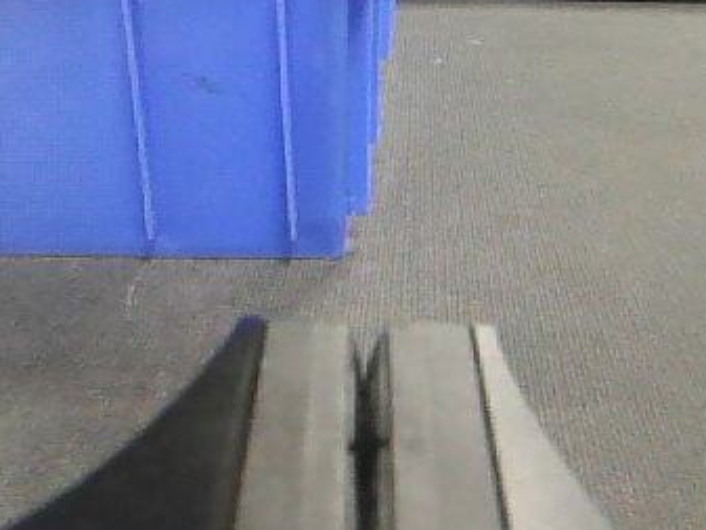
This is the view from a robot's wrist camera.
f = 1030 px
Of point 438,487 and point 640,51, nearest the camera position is point 438,487.
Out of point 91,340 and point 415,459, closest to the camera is point 415,459.
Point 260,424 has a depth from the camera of 9.7 cm.
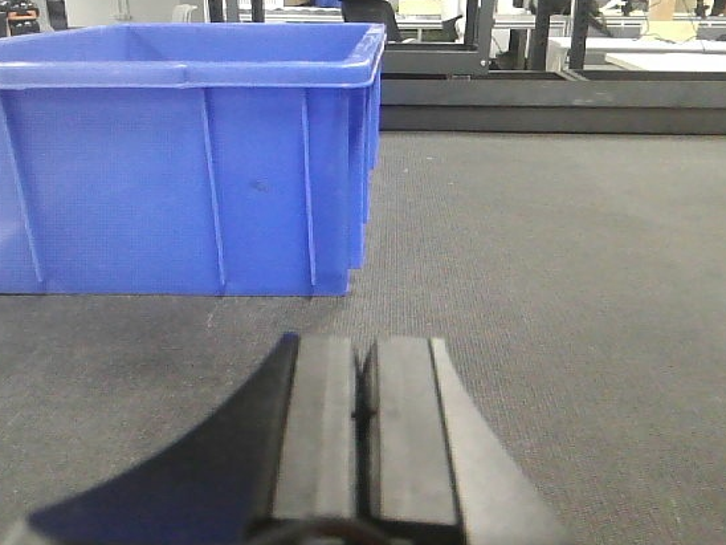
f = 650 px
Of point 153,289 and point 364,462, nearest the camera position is point 364,462.
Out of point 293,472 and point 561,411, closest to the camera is point 293,472.
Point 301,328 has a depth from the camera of 45.5 cm.
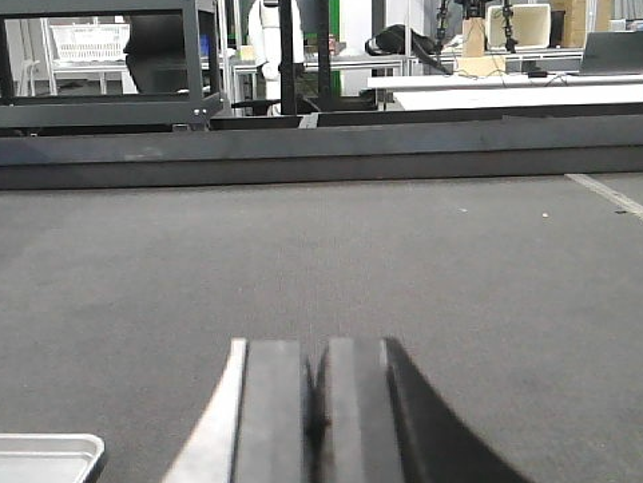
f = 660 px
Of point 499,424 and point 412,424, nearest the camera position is point 412,424.
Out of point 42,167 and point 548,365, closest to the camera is point 548,365.
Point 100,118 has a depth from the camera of 169.2 cm.
